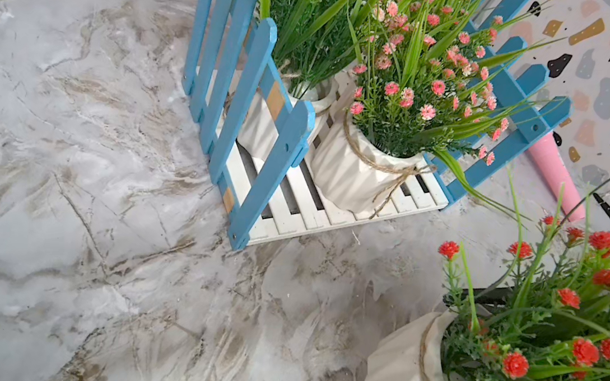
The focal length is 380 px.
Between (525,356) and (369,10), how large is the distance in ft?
0.77

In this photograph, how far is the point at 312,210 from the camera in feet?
1.28

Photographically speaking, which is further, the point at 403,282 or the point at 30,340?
the point at 403,282

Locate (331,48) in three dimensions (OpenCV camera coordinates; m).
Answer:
(0.019, -0.106, 0.321)

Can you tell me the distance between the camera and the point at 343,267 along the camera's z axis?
1.284 ft

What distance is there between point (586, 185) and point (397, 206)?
0.48 m

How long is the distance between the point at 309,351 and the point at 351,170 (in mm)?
161

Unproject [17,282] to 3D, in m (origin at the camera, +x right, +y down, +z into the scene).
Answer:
(-0.218, 0.065, 0.254)

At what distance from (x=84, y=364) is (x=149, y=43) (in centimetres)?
34.0

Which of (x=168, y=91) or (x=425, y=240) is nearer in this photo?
(x=168, y=91)

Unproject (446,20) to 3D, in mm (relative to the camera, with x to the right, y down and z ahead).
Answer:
(120, -137, 360)

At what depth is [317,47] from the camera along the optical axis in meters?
0.32

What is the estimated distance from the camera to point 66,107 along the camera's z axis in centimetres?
34.9

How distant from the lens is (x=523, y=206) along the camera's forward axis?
58.4cm

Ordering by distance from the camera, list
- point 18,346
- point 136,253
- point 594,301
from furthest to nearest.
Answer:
point 136,253, point 18,346, point 594,301

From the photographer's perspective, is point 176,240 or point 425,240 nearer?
point 176,240

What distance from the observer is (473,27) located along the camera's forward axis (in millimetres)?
412

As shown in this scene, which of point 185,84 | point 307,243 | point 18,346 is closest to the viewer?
point 18,346

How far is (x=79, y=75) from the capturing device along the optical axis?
37.4 centimetres

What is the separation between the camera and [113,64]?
401 millimetres

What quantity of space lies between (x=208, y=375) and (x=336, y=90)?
0.867 ft

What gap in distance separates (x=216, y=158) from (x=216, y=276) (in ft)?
0.36

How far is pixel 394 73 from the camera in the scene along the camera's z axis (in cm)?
31.1
